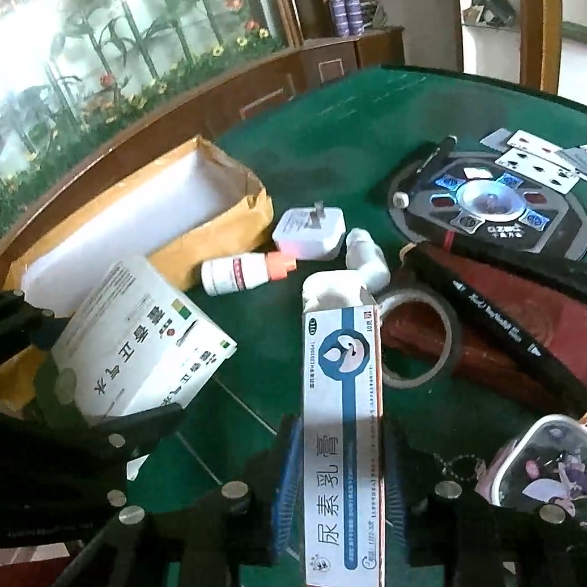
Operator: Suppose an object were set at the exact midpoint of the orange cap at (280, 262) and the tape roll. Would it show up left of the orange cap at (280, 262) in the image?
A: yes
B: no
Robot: B: no
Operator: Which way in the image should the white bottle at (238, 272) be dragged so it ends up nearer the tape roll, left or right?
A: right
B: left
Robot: A: right
